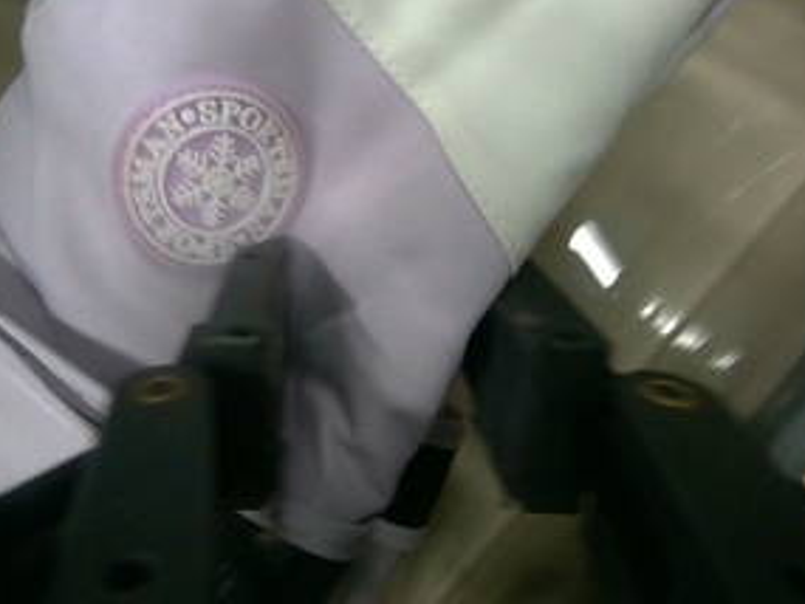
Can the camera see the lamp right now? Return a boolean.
False
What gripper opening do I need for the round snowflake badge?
2.7 cm
